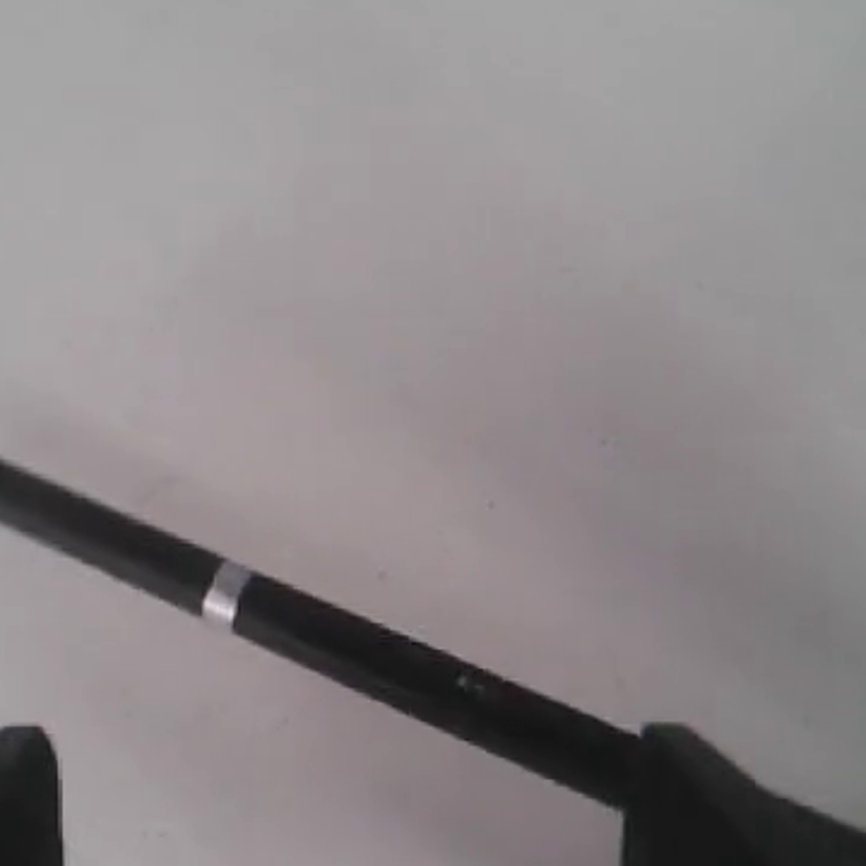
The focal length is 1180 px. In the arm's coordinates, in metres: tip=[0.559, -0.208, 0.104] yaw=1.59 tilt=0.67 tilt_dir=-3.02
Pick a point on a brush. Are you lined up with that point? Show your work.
Brush: pixel (335, 638)
Spot straight below the gripper: (378, 832)
Offset right in the image ≈ -0.004 m
Offset up in the image ≈ 0.026 m
Image right, in the arm's axes = (cos(yaw), sin(yaw)) = (cos(1.59), sin(1.59)) = (-0.019, 1.000)
Image up, in the arm's axes = (-sin(yaw), cos(yaw)) = (-1.000, -0.019)
Move = offset right × image right + offset up × image up = -0.004 × (-0.019, 1.000) + 0.026 × (-1.000, -0.019) = (-0.026, -0.004) m
Target = tip + move = (0.559, -0.208) + (-0.026, -0.004) = (0.533, -0.212) m
Distance to move = √((-0.026)² + (-0.004)²) = 0.026 m
Lined up (within 0.02 m)? 0.026 ≥ 0.02, so no
